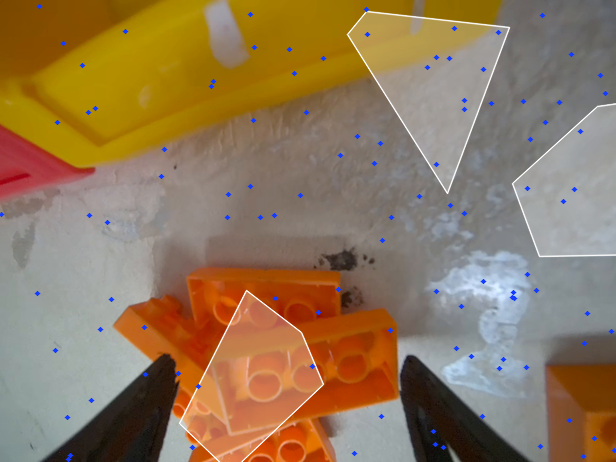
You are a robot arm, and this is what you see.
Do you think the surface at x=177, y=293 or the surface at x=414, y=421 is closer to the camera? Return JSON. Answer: {"result": "surface at x=414, y=421"}
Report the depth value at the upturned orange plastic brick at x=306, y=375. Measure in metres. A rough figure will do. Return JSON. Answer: {"result_m": 0.09}
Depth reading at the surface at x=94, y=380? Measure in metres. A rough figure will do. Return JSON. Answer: {"result_m": 0.16}
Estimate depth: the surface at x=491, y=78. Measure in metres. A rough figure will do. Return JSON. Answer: {"result_m": 0.08}
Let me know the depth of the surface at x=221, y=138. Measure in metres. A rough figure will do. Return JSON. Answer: {"result_m": 0.10}
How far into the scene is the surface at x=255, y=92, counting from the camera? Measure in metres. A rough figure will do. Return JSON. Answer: {"result_m": 0.07}
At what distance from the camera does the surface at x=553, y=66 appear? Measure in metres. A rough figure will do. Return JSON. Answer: {"result_m": 0.08}
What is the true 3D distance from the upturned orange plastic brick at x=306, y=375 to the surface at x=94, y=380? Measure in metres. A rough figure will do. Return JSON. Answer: {"result_m": 0.16}
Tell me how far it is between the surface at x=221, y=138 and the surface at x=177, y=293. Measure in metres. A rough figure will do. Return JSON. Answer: {"result_m": 0.08}
